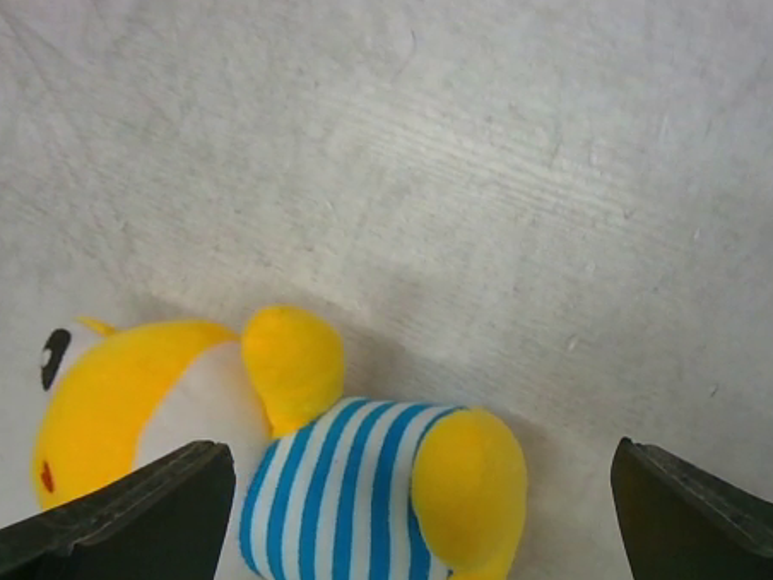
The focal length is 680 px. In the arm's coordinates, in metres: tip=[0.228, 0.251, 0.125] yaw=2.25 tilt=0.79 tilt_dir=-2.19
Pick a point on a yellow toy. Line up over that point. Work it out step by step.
Yellow toy: at (378, 514)
Going straight down, the gripper lands at: (460, 403)
Error right in the picture ≈ -0.022 m
Error up in the picture ≈ -0.032 m
Picture right, in the arm's axes = (cos(yaw), sin(yaw)) = (cos(2.25), sin(2.25)) = (-0.628, 0.778)
Picture up, in the arm's axes = (-sin(yaw), cos(yaw)) = (-0.778, -0.628)
Move = error right × picture right + error up × picture up = -0.022 × (-0.628, 0.778) + (-0.032) × (-0.778, -0.628) = (0.039, 0.003) m
Goal = tip + move = (0.228, 0.251) + (0.039, 0.003) = (0.267, 0.254) m
Distance to move = √(0.039² + 0.003²) = 0.039 m
Lined up before the move (within 0.02 m)? 0.039 ≥ 0.02, so no
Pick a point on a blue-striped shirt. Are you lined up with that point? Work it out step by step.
Blue-striped shirt: at (329, 526)
Going straight down, the gripper lands at: (460, 403)
Error right in the picture ≈ -0.039 m
Error up in the picture ≈ -0.038 m
Picture right, in the arm's axes = (cos(yaw), sin(yaw)) = (cos(2.25), sin(2.25)) = (-0.628, 0.778)
Picture up, in the arm's axes = (-sin(yaw), cos(yaw)) = (-0.778, -0.628)
Move = error right × picture right + error up × picture up = -0.039 × (-0.628, 0.778) + (-0.038) × (-0.778, -0.628) = (0.054, -0.006) m
Goal = tip + move = (0.228, 0.251) + (0.054, -0.006) = (0.282, 0.245) m
Distance to move = √(0.054² + (-0.006)²) = 0.054 m
Lined up (within 0.02 m)? 0.054 ≥ 0.02, so no
